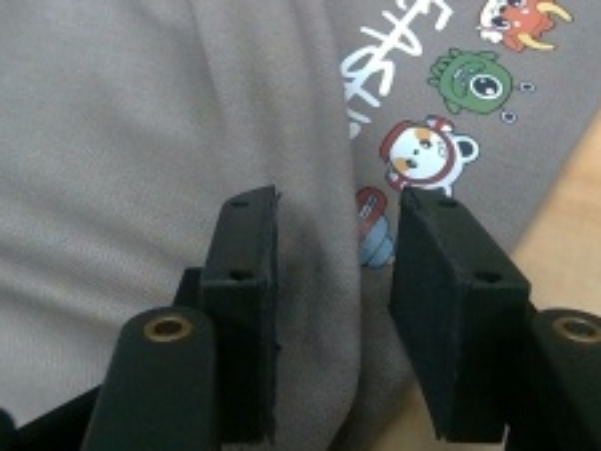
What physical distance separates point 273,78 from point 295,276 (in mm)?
45

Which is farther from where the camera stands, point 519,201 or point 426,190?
point 519,201

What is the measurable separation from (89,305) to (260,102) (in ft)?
0.169

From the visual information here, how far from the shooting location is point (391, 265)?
100mm

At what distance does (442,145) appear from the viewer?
0.112 metres

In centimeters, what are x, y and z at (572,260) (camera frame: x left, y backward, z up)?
(-5.4, -11.8, -0.7)

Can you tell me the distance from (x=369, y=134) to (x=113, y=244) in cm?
5.2

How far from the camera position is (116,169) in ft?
0.354

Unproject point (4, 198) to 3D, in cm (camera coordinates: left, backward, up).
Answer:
(5.4, -10.4, 0.5)

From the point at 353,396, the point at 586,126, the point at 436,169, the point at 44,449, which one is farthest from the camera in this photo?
the point at 586,126

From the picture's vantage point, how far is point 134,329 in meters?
0.068

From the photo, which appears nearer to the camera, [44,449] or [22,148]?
[44,449]

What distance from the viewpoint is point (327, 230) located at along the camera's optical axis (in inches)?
3.95

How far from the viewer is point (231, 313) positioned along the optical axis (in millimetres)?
72

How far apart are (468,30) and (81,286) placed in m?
0.105

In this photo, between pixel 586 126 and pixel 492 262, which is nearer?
pixel 492 262

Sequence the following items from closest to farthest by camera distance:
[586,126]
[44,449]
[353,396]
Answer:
[44,449], [353,396], [586,126]

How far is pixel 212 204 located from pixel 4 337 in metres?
0.041

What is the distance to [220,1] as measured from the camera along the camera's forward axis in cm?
13.3

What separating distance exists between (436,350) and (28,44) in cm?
11.4

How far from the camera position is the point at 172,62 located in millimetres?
126

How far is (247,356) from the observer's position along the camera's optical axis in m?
0.074

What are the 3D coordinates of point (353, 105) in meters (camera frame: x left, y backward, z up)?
(-0.011, -0.118, 0.024)
